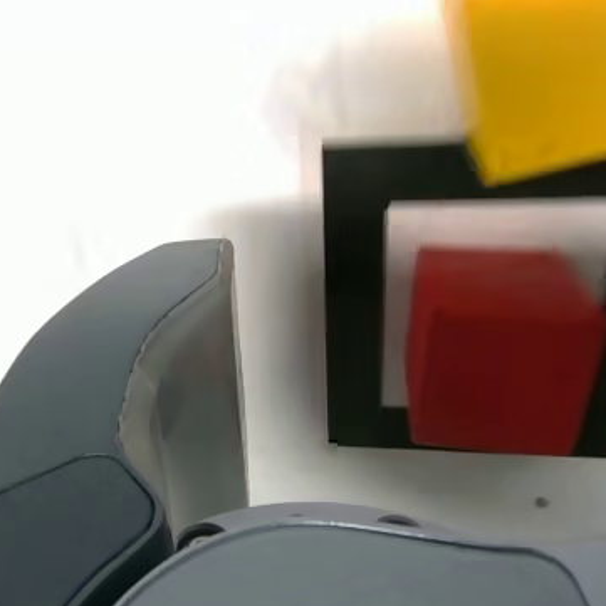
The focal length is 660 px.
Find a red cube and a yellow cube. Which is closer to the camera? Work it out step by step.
Red cube: at (507, 350), depth: about 15.7 cm
Yellow cube: at (581, 47), depth: about 12.3 cm
Compare the depths: 12.3 < 15.7
Closer to the camera: yellow cube
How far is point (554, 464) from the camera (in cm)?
21.7
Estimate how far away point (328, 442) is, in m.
0.230
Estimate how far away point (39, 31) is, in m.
0.179
